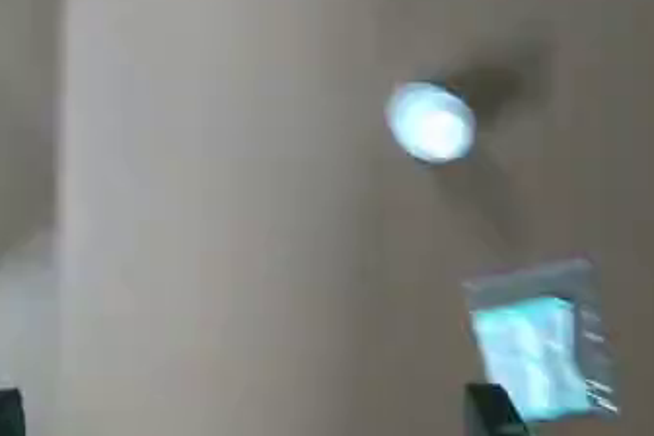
Query: Compute the lateral displacement of the white bottle from the center of the fingertips.
Result: Right by 91 mm
Query: How far is the white bottle beyond where the jaws currently end, along the gripper axis?
Result: Roughly 305 mm
Query: To point directly at the white bottle, which way does the arm need to shift in the wrist camera view, upward or downward?
Result: Up
